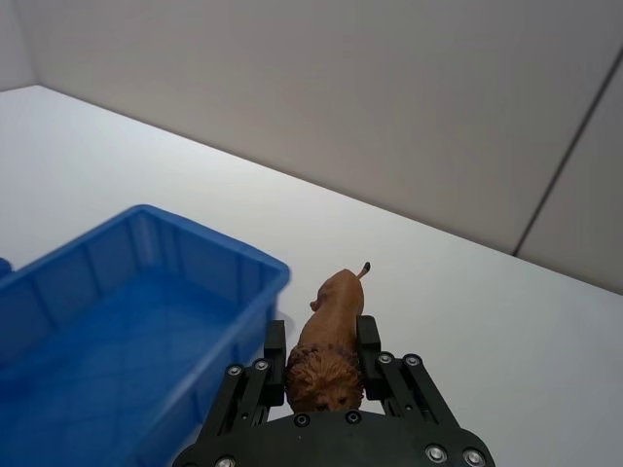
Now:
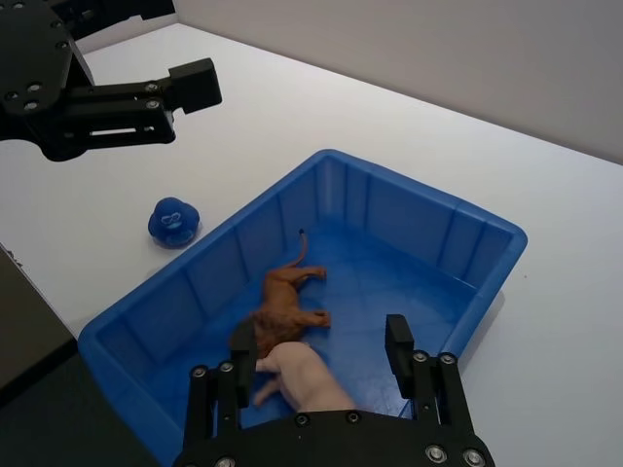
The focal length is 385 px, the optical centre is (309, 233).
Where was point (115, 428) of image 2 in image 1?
out of view
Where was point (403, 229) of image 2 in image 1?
[209, 272]
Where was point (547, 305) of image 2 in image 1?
hidden
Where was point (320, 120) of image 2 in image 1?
[164, 179]
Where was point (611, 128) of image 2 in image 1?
[395, 188]
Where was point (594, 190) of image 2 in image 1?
[382, 236]
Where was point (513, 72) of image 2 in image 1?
[323, 143]
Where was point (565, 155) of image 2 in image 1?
[366, 209]
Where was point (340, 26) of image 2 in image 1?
[188, 99]
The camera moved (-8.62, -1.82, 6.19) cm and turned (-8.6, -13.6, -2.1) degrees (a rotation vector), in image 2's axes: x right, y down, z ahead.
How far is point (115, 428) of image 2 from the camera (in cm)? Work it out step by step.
Same point in image 1: out of view, so can't triangulate
Depth: about 89.4 cm
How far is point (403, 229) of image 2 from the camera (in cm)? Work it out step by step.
Same point in image 1: (209, 272)
Lens distortion: small
Corrected for the turn = (209, 272) rotated by (8.6, 13.6, 2.1) degrees = (303, 212)
Parallax in x = 303 - 403 = -100 px
Pixels from centre = 303 - 309 = -6 px
Depth = (focal length * move right - pixels from centre * move ahead) / parallax = (385 * (-8.62) - (-6) * 6.19) / (-100) = (-3318.7 - (-37.14)) / (-100) = -3281.56 / (-100) = 32.8 cm
